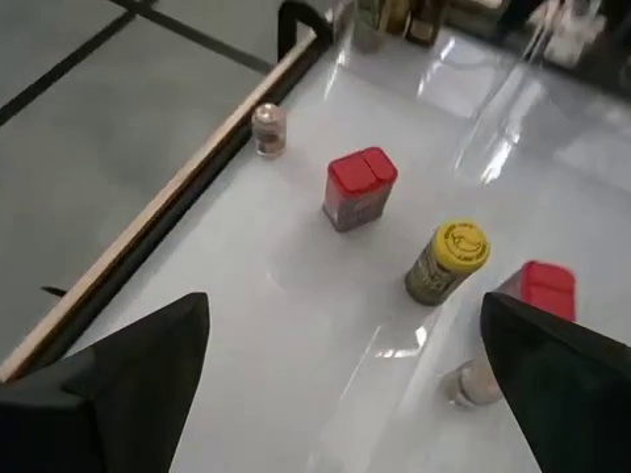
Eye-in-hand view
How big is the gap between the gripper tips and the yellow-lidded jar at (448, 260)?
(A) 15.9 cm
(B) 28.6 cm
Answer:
B
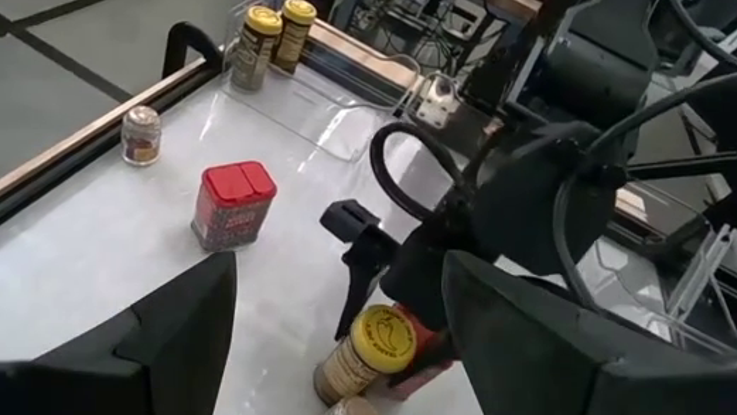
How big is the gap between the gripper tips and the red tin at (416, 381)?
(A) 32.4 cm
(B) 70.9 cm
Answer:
A
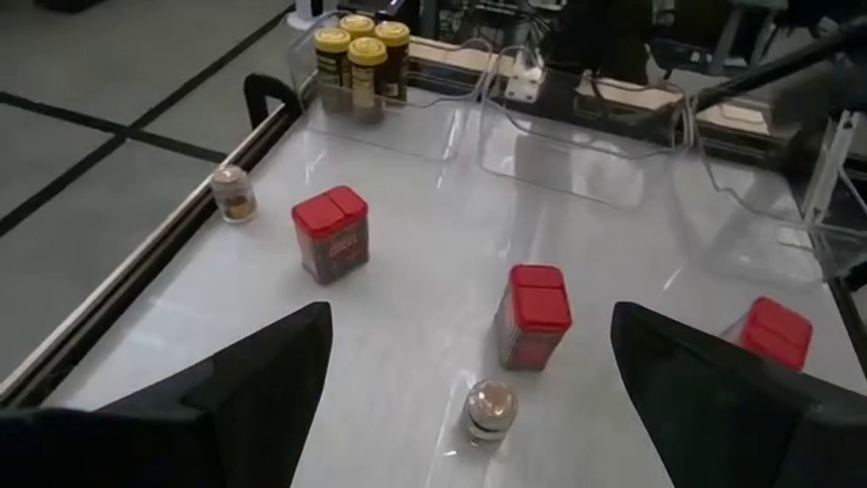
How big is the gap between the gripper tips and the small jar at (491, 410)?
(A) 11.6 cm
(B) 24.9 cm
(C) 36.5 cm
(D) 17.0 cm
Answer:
B
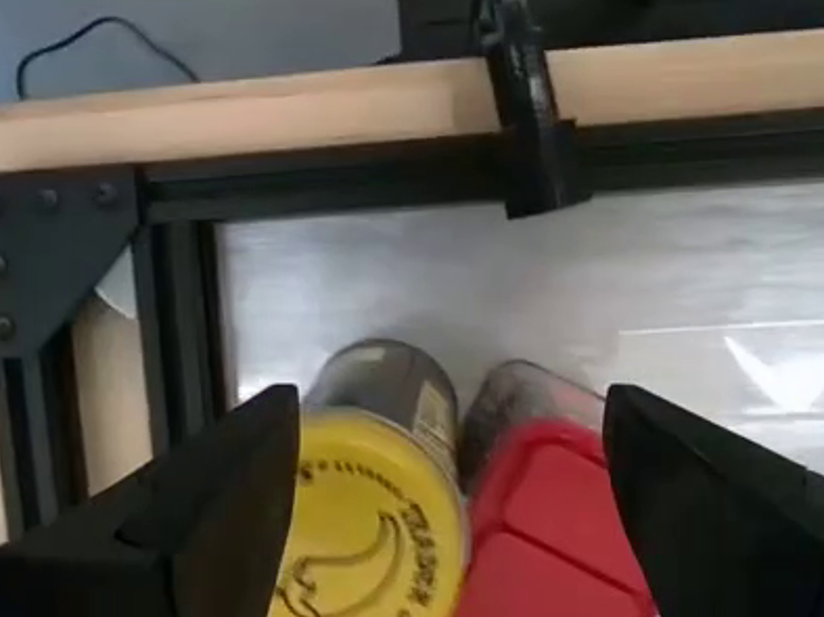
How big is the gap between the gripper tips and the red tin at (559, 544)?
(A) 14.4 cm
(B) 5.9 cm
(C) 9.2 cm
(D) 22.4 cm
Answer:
B
